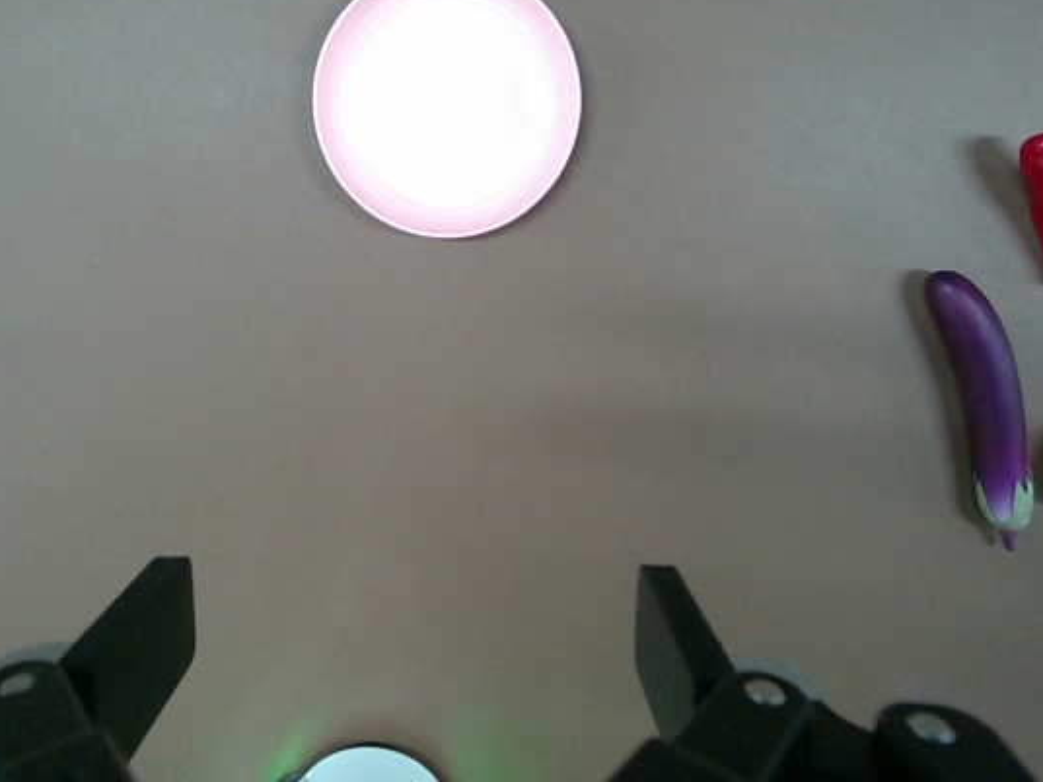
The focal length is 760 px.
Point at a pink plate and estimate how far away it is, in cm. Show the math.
Pixel: (446, 72)
Edges: (314, 99), (580, 99)
Apparent size = 580 - 314 = 266 px
True size: about 19.7 cm
Depth = focal length * true size / apparent size = 760 * 19.7 / 266 = 56.3 cm
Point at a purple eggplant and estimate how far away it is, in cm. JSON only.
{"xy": [973, 335], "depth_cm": 56.8}
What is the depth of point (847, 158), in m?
0.58
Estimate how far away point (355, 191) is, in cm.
56.8
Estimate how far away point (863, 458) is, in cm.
62.4
